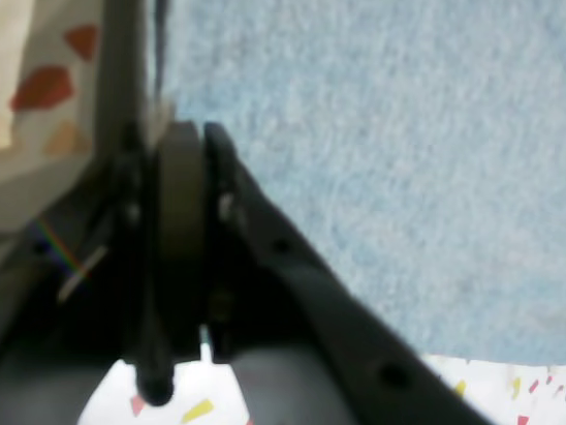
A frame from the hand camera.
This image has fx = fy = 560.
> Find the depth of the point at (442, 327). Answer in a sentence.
The distance from the camera to the point at (442, 327) is 0.218 m.
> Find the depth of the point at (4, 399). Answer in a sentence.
The distance from the camera to the point at (4, 399) is 0.064 m.
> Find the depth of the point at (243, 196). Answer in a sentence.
The distance from the camera to the point at (243, 196) is 0.099 m.
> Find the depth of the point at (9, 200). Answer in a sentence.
The distance from the camera to the point at (9, 200) is 0.095 m.
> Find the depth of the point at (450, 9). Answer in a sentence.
The distance from the camera to the point at (450, 9) is 0.180 m.
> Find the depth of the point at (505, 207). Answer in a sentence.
The distance from the camera to the point at (505, 207) is 0.232 m.
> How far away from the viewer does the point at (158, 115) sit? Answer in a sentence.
Measured from the camera, the point at (158, 115) is 0.110 m away.
